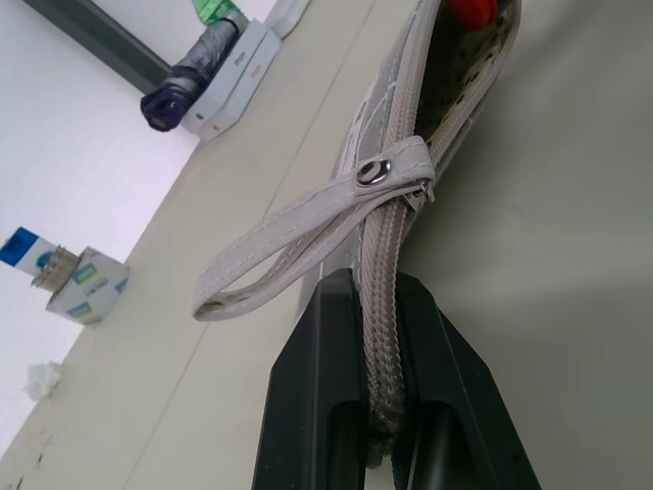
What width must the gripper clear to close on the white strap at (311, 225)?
Just about 1.4 cm.

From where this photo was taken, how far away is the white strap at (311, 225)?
Roughly 8.4 cm.

